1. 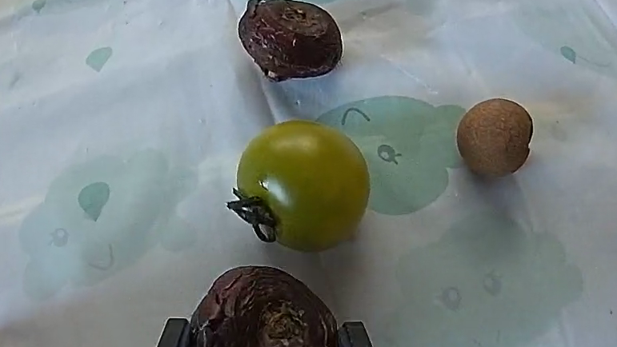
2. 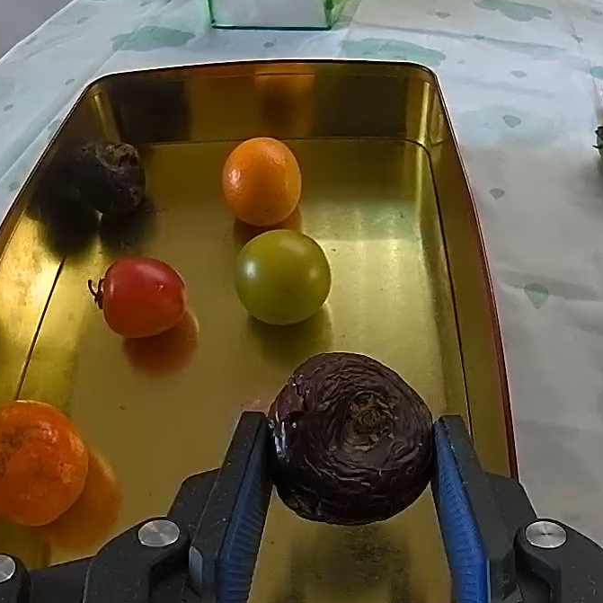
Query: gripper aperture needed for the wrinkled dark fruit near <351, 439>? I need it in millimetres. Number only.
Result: 33
